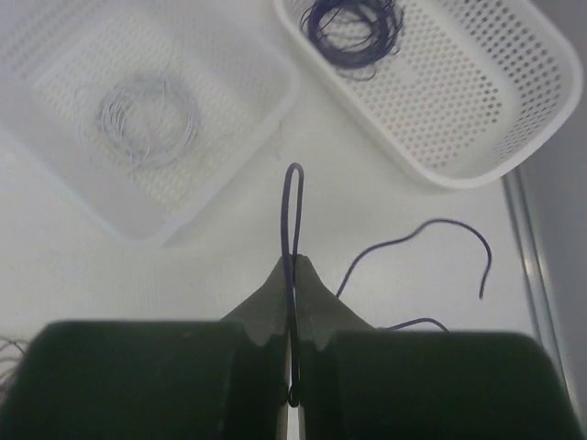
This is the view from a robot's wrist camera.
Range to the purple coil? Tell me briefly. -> The purple coil appears at a camera distance of 19.7 inches.
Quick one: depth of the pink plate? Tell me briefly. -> I can't see the pink plate here.
